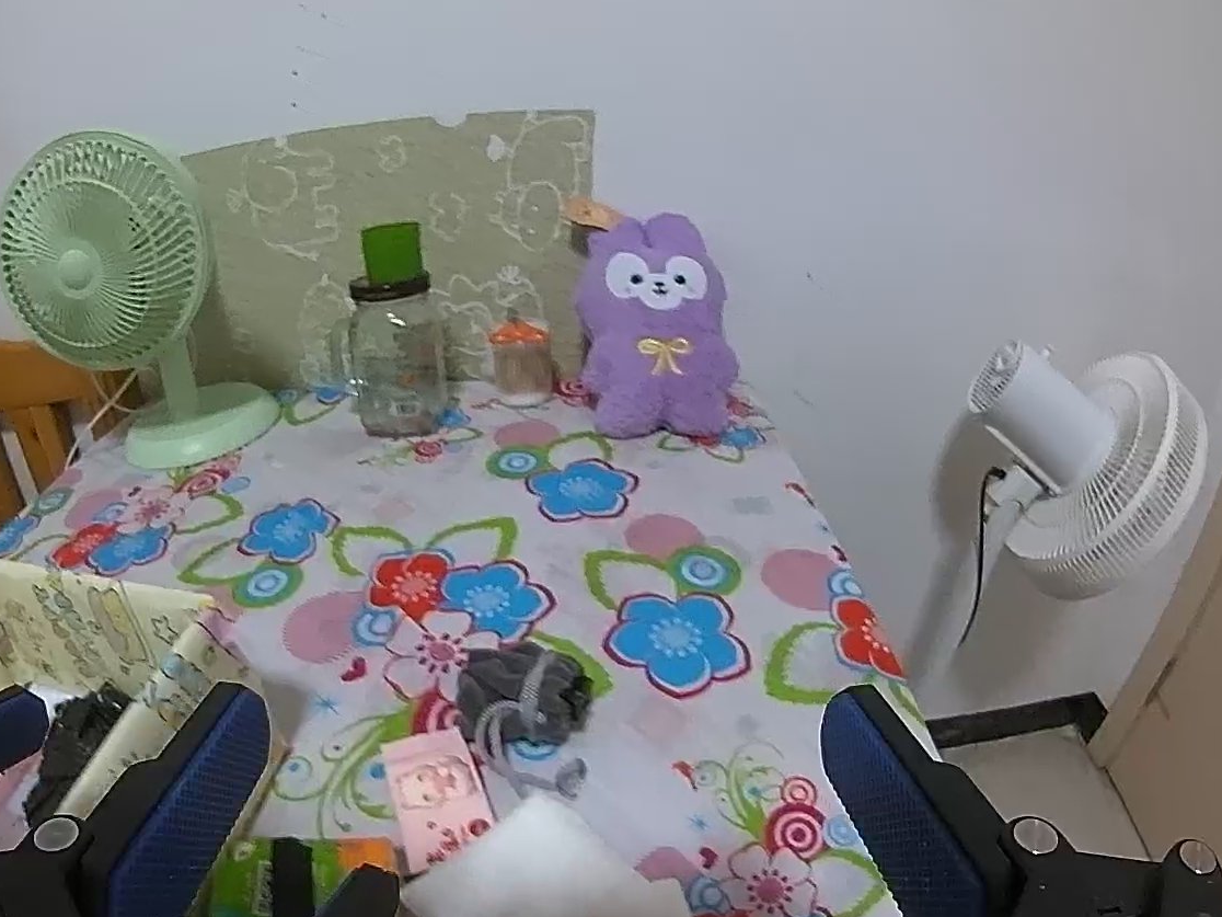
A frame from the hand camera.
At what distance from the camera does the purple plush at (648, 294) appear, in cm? approximately 57 centimeters
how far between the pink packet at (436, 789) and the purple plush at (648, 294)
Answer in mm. approximately 447 millimeters
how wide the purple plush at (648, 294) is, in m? approximately 0.12 meters
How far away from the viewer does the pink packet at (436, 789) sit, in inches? approximately 11 inches
